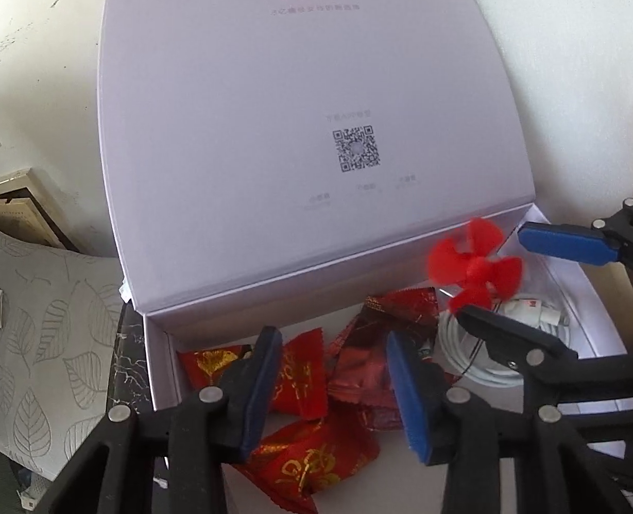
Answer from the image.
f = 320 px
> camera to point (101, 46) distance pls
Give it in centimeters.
About 10.3 cm.
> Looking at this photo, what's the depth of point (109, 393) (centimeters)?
About 15.6 cm.
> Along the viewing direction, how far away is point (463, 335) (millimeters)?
About 147 mm.
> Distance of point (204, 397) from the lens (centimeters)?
About 7.7 cm.
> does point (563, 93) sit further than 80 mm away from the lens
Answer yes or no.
Yes.
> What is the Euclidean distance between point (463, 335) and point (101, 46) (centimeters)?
About 23.8 cm.
